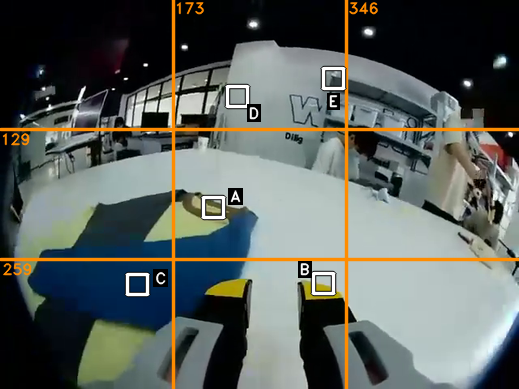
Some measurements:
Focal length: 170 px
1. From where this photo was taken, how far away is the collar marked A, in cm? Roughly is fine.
32 centimetres
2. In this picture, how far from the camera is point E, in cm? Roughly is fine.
159 centimetres
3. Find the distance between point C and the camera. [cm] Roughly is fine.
13 centimetres
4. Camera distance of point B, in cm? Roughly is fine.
20 centimetres
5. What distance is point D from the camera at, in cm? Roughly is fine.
242 centimetres
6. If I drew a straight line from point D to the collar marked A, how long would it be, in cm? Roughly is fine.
278 centimetres
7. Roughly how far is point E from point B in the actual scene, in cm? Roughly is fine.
226 centimetres
